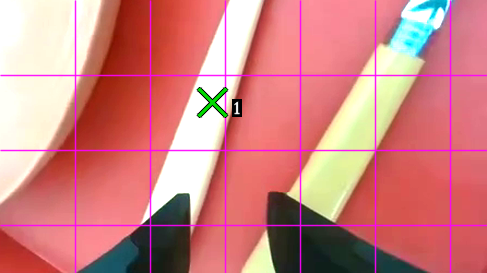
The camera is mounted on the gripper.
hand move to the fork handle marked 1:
0.4 cm left, 2.7 cm up and 2.2 cm forward
